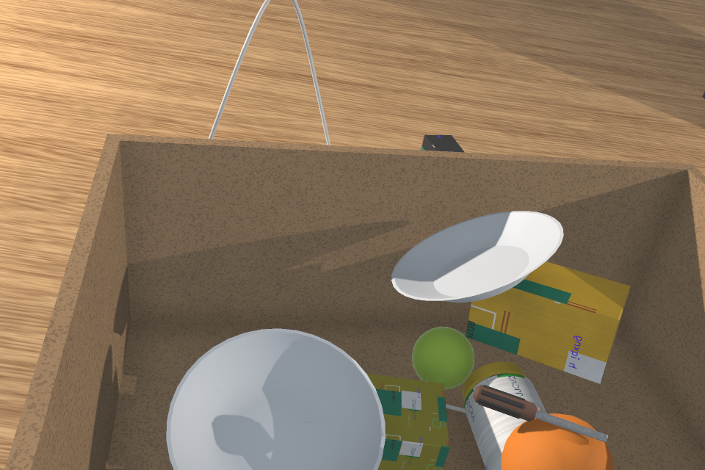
**Question:** Is the box at <554, 319> or is the screwdriver at <526, 410> the farther one from the camera?
**Answer:** the box

**Question:** Has the plate at <477, 257> got more than 12 in of space between it and the camera? Reply YES or NO.
**Answer:** YES

**Question:** Distance between the screwdriver at <526, 410> and the box at <554, 319> please
**Answer:** 5.4 in

**Question:** how far away is pixel <511, 396> from the camera in this shot
**Answer:** 19.9 in

**Question:** Is it more than 40 in from the camera to pixel <238, 343>? Reply YES or NO.
**Answer:** NO

**Question:** What's the camera depth reading for pixel <203, 254>?
**Answer:** 27.4 in

